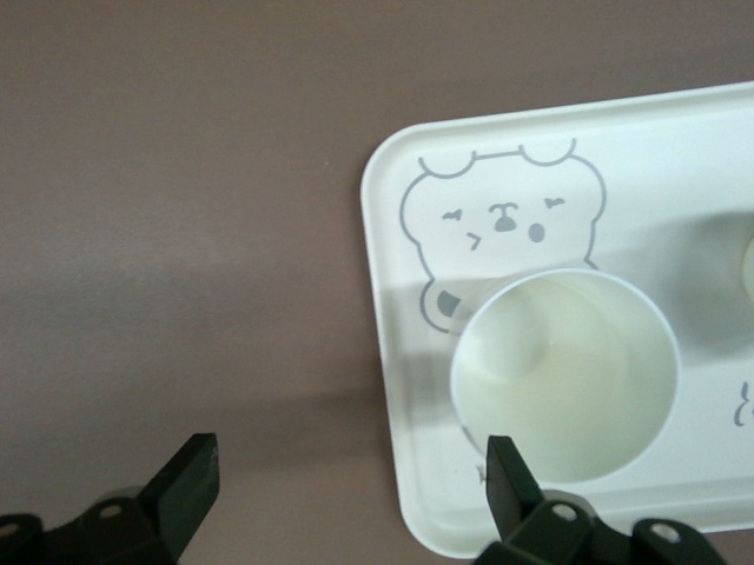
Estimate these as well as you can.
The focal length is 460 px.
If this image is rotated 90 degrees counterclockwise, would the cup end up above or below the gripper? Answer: Above
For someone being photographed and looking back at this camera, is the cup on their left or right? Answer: Left
